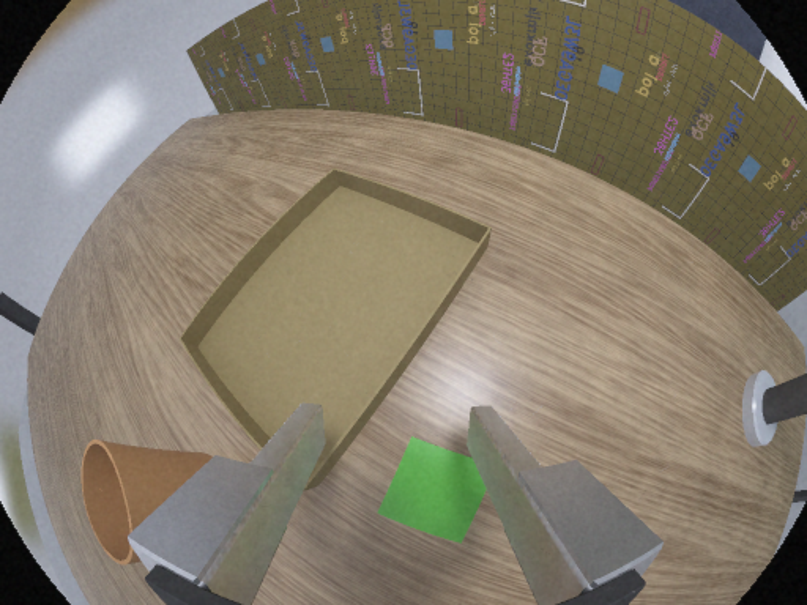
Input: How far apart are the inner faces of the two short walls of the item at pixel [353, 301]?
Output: 9in
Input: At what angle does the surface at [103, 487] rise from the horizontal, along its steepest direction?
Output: 90°
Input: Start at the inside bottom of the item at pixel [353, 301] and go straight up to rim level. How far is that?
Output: 1in
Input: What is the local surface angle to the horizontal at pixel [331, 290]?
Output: 0°
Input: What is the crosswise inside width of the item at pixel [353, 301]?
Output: 7in
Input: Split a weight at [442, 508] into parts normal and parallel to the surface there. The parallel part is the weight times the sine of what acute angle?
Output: 0°
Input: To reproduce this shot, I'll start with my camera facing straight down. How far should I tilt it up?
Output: 27°
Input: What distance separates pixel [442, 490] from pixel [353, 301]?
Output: 6in
